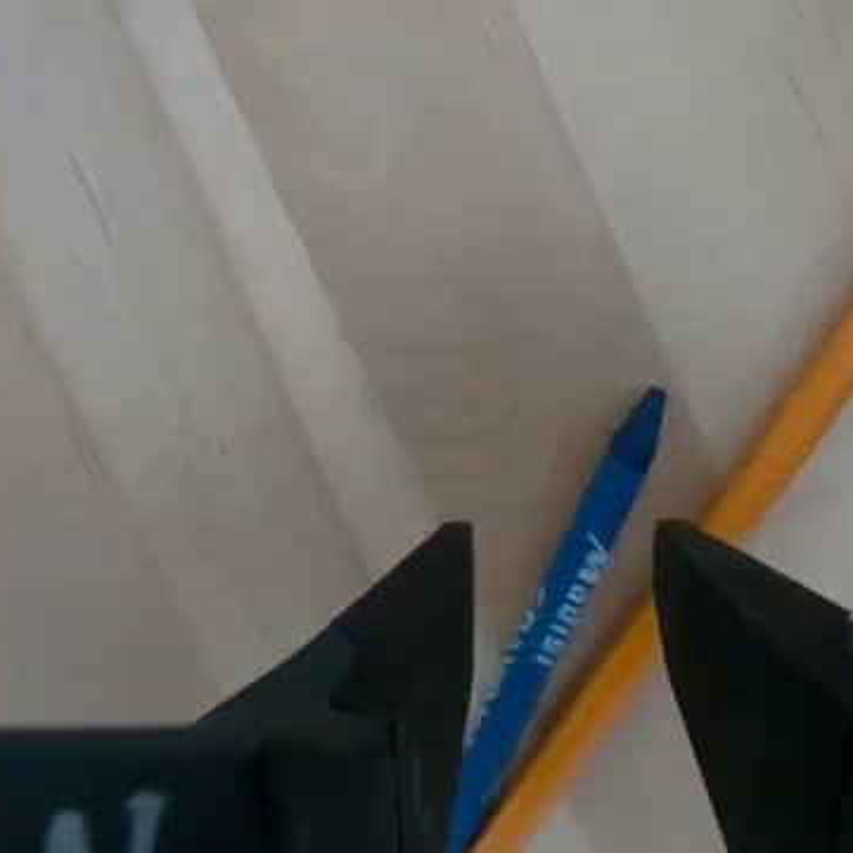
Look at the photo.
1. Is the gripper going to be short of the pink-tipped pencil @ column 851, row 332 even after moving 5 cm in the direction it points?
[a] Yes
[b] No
[b]
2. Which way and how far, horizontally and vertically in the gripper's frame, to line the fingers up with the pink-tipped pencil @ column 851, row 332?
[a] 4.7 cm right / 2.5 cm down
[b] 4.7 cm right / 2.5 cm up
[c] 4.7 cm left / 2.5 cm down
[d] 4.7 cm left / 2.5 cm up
[b]
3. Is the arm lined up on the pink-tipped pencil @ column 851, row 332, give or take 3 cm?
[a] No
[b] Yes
[a]
